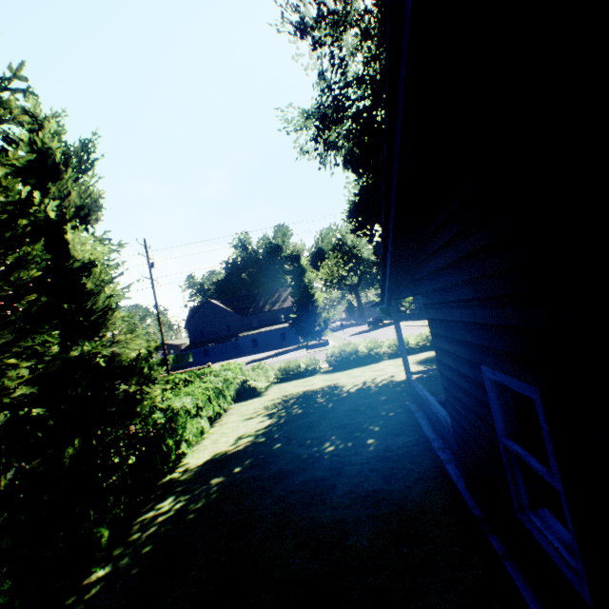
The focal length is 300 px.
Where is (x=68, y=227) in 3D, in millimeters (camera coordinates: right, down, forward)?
(-6850, -2219, 8820)

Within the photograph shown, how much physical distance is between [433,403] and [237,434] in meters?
7.42

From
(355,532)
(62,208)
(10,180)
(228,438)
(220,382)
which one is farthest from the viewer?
(220,382)

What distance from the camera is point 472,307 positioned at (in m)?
3.20

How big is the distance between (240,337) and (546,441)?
51.4 meters

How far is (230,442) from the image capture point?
10.5 m

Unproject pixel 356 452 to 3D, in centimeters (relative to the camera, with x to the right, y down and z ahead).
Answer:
(132, 378, 777)

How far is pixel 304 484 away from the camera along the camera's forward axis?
675 cm

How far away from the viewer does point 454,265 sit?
11.3 ft

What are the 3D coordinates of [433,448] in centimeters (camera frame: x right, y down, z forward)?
(303, 338, 714)

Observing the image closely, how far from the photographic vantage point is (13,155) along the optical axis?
6.73m

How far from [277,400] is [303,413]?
3.41 metres

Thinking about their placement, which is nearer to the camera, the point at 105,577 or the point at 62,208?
the point at 105,577

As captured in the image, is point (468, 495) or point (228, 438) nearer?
point (468, 495)

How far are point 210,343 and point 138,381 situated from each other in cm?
4428

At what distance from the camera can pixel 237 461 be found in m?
8.80

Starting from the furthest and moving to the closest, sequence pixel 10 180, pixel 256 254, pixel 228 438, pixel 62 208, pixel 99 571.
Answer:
pixel 256 254, pixel 228 438, pixel 62 208, pixel 10 180, pixel 99 571

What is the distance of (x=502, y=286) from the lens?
2480mm

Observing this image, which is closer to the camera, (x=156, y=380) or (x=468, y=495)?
(x=468, y=495)

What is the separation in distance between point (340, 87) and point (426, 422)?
16.8 meters

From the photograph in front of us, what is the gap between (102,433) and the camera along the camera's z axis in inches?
277

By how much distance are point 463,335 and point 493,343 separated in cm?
77

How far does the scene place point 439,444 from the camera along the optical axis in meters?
6.87
